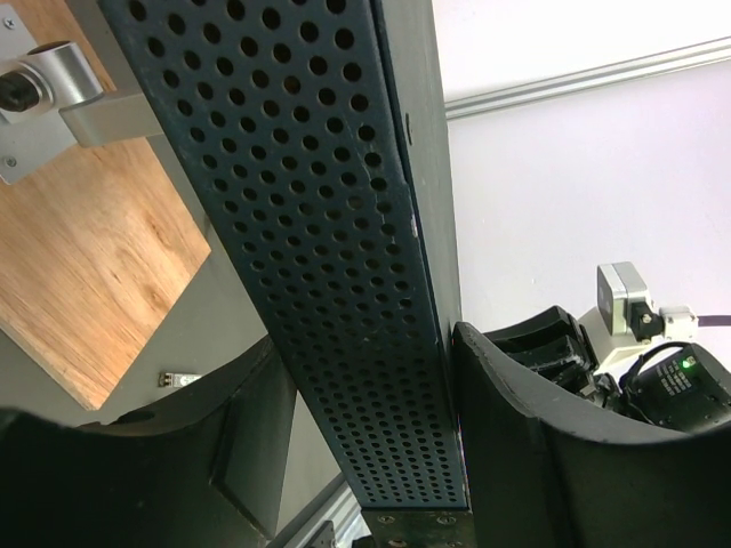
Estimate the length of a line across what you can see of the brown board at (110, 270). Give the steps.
Actual size ≈ 16.5 cm
Edge pixels: (18, 183), (162, 319)
Size in the image = √((162 − 18)² + (319 − 183)²) = 198 px
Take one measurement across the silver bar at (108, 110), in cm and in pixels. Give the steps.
Actual size ≈ 3.1 cm
Edge pixels: (106, 94), (114, 140)
Size in the image = √((114 − 106)² + (140 − 94)²) = 47 px
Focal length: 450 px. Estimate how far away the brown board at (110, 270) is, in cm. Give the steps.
Depth = focal length × actual size ÷ size in the image = 450 × 16.5 ÷ 198 = 37.5 cm
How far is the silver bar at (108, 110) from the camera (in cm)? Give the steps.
Depth = focal length × actual size ÷ size in the image = 450 × 3.1 ÷ 47 = 29.7 cm
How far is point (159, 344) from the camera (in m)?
0.439
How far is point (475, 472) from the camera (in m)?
0.111
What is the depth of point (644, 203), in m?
0.825
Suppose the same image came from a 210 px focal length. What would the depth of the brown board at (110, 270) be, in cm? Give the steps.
Depth = focal length × actual size ÷ size in the image = 210 × 16.5 ÷ 198 = 17.5 cm
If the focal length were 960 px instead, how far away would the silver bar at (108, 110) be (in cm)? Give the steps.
Depth = focal length × actual size ÷ size in the image = 960 × 3.1 ÷ 47 = 63.3 cm
